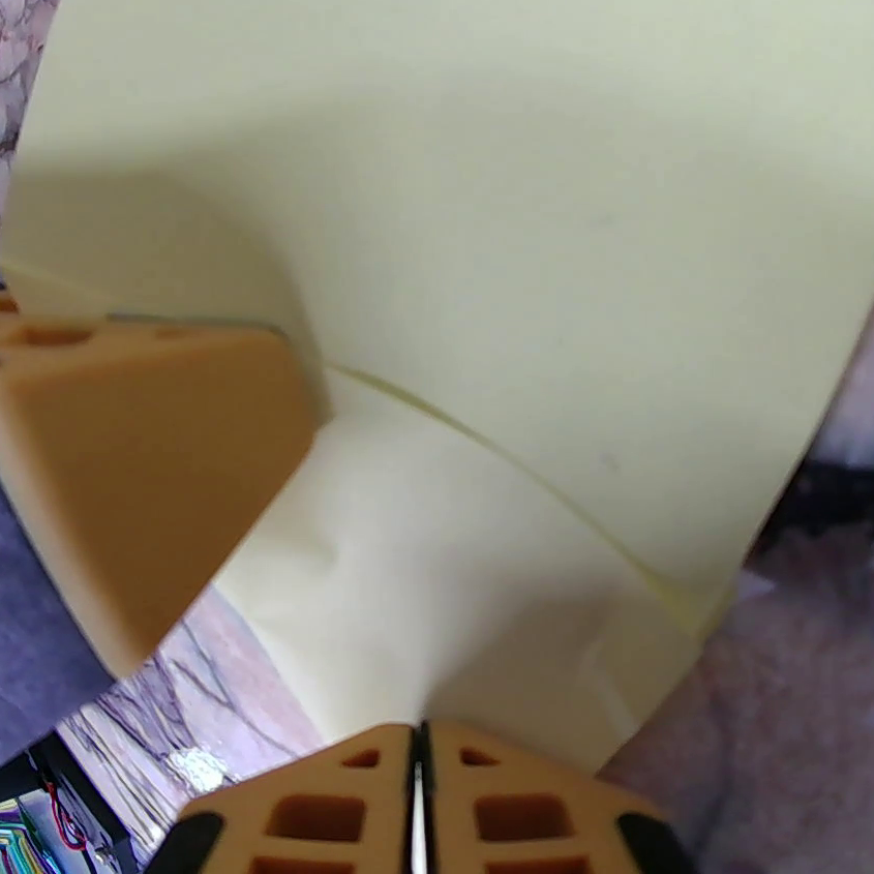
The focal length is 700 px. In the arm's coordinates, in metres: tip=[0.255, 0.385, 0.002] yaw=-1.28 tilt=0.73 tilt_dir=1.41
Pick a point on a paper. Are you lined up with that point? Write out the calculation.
Paper: at (414, 581)
Where the gripper would land, going straight down: (443, 696)
Gap right in the image ≈ -0.004 m
Gap up in the image ≈ 0.019 m
Image right, in the arm's axes = (cos(yaw), sin(yaw)) = (cos(-1.28), sin(-1.28)) = (0.287, -0.958)
Image up, in the arm's axes = (-sin(yaw), cos(yaw)) = (0.958, 0.287)
Move = gap right · image right + gap up · image up = -0.004 · (0.287, -0.958) + 0.019 · (0.958, 0.287) = (0.017, 0.009) m
Target = tip + move = (0.255, 0.385) + (0.017, 0.009) = (0.272, 0.394) m
Distance to move = √(0.017² + 0.009²) = 0.019 m
Lined up (within 0.02 m)? 0.019 < 0.02, so yes
